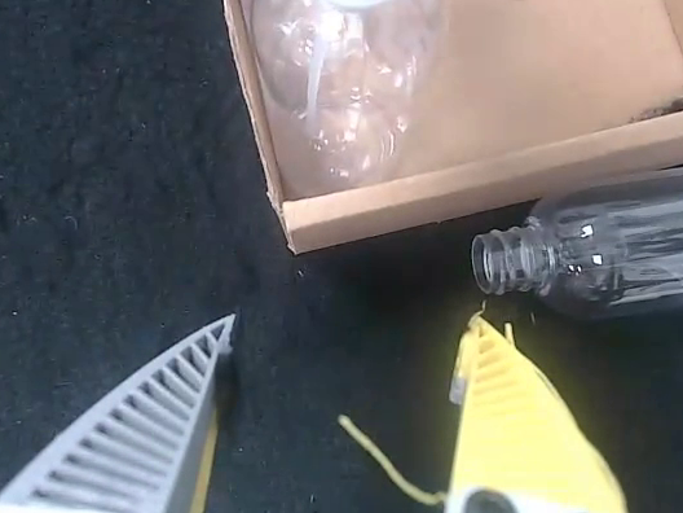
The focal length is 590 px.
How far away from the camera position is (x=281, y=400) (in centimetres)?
19.0

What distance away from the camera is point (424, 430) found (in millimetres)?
190

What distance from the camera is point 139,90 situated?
206mm

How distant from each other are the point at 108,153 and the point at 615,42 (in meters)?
0.183

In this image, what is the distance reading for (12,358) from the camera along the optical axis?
19.0 centimetres

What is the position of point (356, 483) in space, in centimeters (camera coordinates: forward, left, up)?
(18.7, -0.4, -7.0)

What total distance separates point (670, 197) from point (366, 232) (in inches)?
3.40

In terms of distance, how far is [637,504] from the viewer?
19.2cm

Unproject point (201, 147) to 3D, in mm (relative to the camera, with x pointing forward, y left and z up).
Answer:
(203, 49, 38)

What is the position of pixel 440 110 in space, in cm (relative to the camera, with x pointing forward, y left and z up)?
(20.8, -3.5, 5.1)

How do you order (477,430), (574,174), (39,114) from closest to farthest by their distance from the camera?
(477,430) < (574,174) < (39,114)

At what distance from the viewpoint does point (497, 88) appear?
0.689 ft

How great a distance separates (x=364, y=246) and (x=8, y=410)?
0.419 feet

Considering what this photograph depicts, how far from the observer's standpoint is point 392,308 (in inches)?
7.71

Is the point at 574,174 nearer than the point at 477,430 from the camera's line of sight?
No

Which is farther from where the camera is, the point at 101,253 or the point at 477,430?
the point at 101,253

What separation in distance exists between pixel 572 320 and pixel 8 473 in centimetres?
18.8

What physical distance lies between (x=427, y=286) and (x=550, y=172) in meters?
0.056

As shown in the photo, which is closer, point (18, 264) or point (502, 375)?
point (502, 375)

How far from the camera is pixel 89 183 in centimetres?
20.0

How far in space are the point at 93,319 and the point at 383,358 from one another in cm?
9.7

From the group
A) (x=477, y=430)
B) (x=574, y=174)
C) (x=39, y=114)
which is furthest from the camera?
(x=39, y=114)

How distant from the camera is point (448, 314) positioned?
19.7 centimetres
